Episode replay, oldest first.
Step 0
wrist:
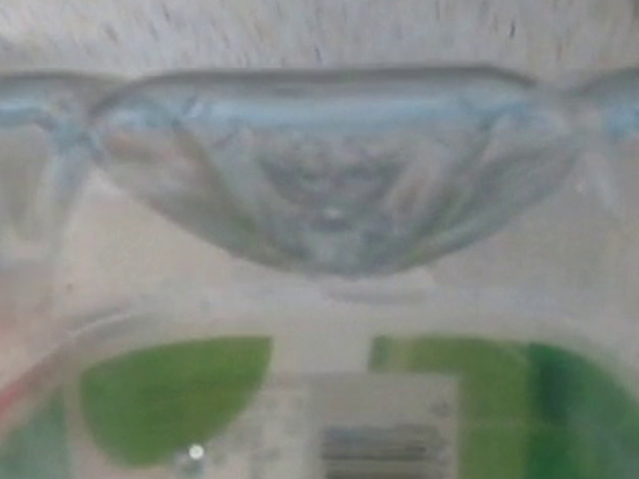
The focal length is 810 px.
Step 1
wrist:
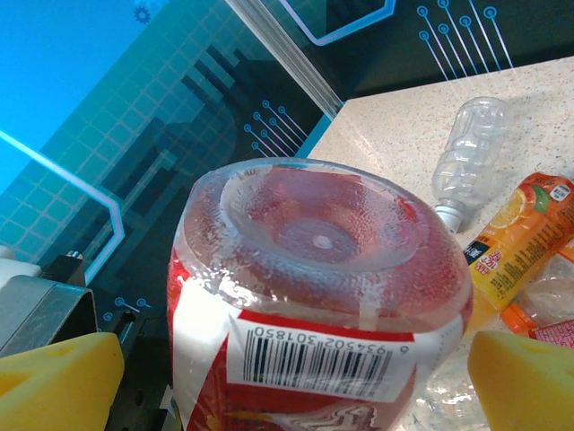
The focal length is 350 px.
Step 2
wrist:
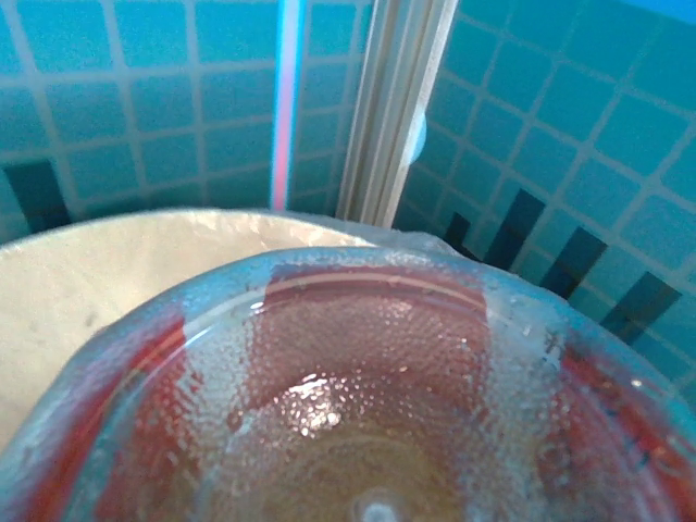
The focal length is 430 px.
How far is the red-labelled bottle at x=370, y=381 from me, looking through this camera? 120 mm.
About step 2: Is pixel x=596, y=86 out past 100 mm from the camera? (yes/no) Yes.
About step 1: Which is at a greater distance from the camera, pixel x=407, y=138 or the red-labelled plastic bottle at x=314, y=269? Pixel x=407, y=138.
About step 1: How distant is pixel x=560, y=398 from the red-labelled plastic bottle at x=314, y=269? 50 mm.
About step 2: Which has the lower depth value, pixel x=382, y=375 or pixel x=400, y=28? Pixel x=382, y=375.
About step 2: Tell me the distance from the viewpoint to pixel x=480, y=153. 288 mm.
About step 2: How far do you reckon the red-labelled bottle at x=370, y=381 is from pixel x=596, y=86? 201 mm.
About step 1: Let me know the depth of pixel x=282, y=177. 90 mm.
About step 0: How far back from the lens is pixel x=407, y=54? 275 mm.
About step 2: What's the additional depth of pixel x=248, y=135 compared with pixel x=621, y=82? 70 mm.
